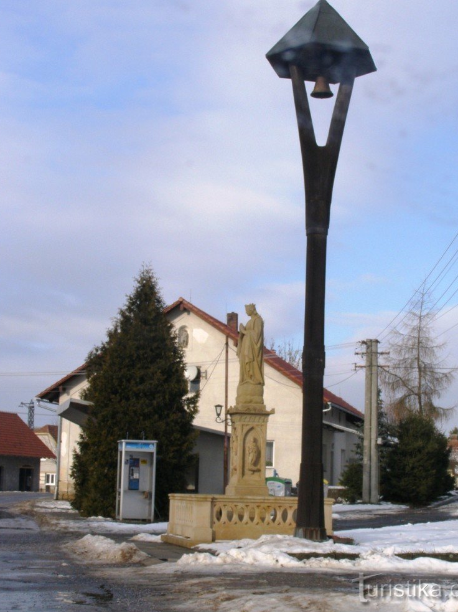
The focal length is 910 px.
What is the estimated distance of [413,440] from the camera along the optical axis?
1531 inches

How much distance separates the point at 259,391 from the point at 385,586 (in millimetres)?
8613

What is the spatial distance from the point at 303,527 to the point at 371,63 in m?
8.37

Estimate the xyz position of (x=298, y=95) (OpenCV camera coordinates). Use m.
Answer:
(1.25, -3.78, 16.32)

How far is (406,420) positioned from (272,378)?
23.0ft

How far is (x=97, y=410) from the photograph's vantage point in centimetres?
2792

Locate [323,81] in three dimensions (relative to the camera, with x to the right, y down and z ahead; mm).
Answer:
(1737, -4133, 16688)

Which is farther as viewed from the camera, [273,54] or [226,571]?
[273,54]

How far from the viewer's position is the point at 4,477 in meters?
65.4

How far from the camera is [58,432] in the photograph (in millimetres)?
43503

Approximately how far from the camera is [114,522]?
25.3 meters

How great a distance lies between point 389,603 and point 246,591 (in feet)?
5.63

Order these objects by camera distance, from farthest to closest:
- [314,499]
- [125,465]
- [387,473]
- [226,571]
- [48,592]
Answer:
[387,473], [125,465], [314,499], [226,571], [48,592]

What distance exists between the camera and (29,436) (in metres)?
69.3

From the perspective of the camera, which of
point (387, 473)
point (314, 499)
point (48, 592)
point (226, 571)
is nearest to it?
point (48, 592)

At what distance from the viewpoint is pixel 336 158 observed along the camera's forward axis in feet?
53.6

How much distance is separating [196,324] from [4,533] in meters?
26.0

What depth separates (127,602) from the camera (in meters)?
9.45

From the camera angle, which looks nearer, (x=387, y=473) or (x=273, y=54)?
(x=273, y=54)

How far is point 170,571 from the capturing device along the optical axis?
12.6 metres

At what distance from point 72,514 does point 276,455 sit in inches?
626

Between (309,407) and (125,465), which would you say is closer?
(309,407)

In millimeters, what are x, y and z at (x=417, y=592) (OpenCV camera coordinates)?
(2034, 3090, 9784)
